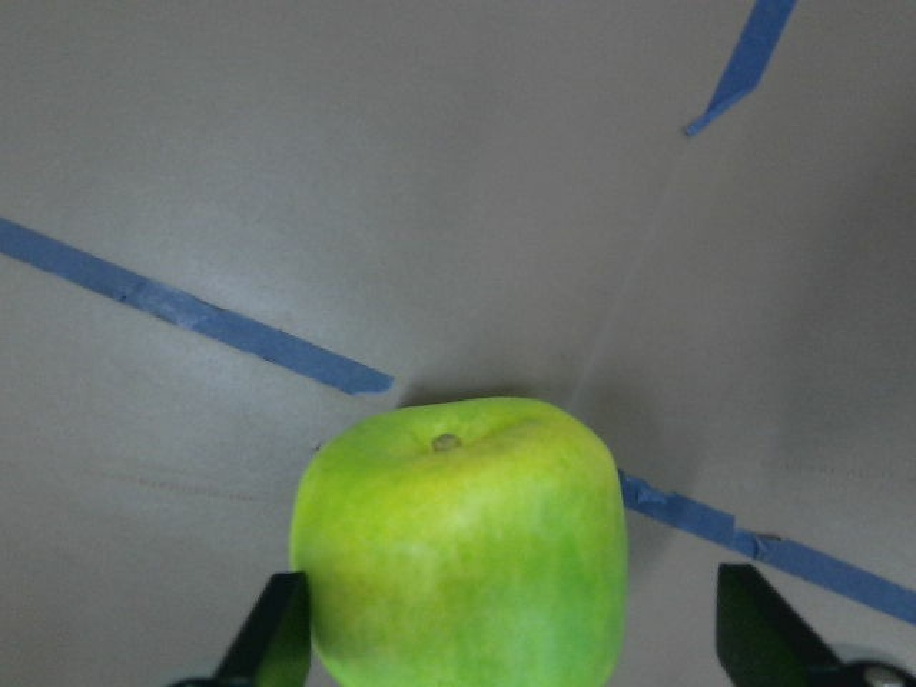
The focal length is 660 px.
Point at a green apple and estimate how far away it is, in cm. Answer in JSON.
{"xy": [460, 536], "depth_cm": 13.5}
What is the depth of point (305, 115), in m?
0.187
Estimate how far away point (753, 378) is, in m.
0.191
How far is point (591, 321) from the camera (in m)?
0.191
